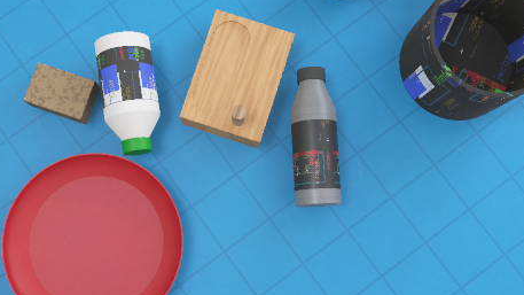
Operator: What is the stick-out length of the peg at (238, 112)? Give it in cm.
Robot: 3.3
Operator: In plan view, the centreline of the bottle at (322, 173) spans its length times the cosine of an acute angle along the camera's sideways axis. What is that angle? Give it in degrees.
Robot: 88
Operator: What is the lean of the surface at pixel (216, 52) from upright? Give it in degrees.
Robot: 90
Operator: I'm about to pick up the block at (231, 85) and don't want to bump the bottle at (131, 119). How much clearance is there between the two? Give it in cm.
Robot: 2.1
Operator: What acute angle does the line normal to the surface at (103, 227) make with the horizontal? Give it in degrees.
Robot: 90
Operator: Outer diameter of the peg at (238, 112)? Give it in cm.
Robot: 1.4
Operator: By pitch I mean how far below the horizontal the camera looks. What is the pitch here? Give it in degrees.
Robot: 80
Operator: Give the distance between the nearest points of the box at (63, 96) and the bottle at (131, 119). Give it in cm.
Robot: 0.5
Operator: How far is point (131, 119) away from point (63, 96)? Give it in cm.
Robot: 8.5
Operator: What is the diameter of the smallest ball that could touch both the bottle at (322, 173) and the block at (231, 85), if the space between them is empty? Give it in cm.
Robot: 1.4
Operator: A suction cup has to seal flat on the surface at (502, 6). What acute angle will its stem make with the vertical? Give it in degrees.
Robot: 90
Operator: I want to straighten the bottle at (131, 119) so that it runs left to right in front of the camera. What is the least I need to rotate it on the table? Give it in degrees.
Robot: 80
